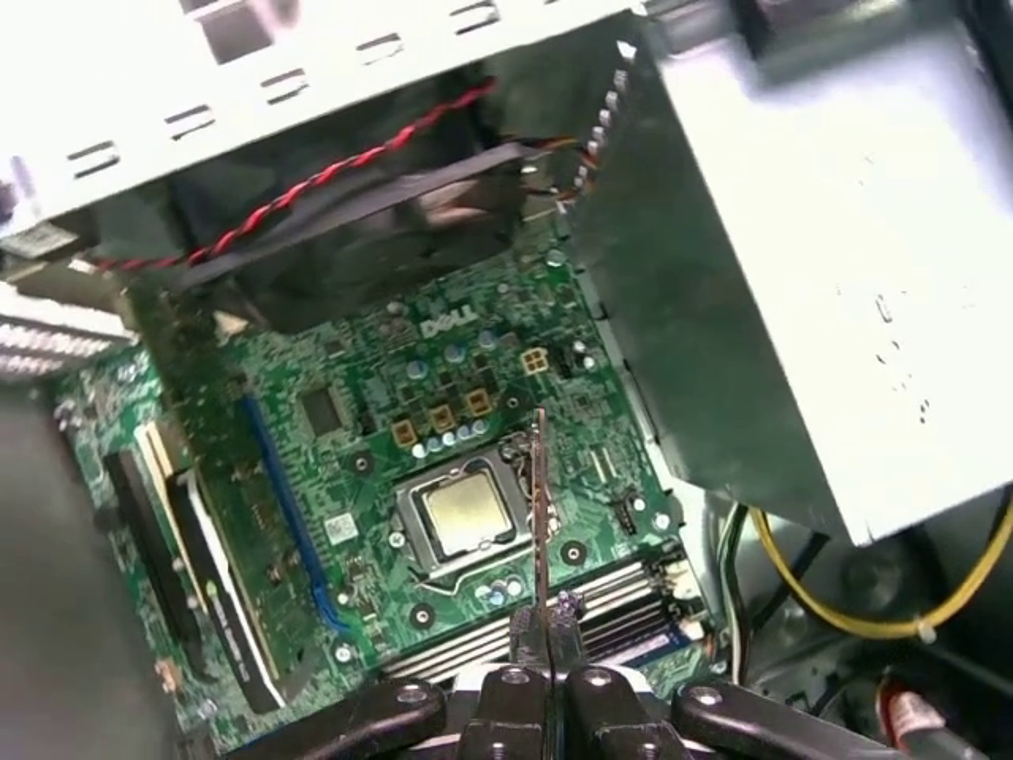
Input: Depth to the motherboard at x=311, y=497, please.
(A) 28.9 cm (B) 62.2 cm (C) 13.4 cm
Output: (A)
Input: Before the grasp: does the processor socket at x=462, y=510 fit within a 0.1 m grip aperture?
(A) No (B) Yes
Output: (B)
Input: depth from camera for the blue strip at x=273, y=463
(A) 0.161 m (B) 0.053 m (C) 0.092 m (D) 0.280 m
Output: (D)
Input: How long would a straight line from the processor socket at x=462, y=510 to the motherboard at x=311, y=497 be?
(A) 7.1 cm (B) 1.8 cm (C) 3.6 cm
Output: (A)
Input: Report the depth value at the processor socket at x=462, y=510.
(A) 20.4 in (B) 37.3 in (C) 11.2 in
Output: (C)
